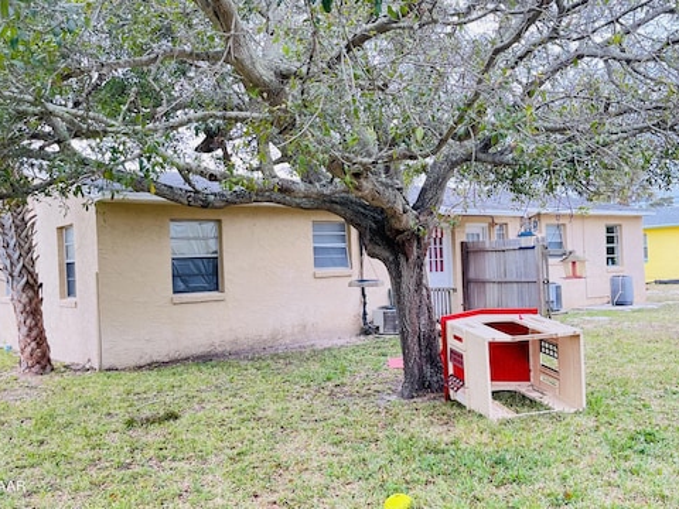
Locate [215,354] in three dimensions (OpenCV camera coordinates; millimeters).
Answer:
(-2156, 1748, 10398)

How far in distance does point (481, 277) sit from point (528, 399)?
5291 millimetres

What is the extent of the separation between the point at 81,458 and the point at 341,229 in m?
7.77

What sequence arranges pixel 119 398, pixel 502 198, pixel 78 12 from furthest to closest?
pixel 502 198 → pixel 119 398 → pixel 78 12

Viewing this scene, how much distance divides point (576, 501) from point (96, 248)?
8152mm

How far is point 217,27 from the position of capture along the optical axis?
4.23 meters

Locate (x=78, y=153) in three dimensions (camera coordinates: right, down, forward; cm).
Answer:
(-242, -94, 561)

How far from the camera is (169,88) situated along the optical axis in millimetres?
6797

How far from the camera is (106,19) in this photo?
18.7 feet

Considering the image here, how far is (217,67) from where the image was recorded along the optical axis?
180 inches

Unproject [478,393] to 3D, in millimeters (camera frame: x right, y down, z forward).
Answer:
(1326, 1324, 5452)

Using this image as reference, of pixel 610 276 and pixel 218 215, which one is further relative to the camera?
pixel 610 276

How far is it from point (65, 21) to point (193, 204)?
3535mm

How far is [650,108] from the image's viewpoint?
17.7 ft

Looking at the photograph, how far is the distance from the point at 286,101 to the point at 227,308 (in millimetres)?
6518

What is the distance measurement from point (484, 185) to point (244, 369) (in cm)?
440

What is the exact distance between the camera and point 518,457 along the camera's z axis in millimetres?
4295

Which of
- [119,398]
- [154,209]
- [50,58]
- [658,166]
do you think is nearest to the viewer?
[50,58]

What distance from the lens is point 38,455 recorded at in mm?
5159

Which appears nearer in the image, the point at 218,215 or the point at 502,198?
the point at 218,215

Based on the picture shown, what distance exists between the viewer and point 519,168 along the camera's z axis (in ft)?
19.2

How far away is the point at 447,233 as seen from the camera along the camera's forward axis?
13.5m

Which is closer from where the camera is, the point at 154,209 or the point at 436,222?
the point at 436,222
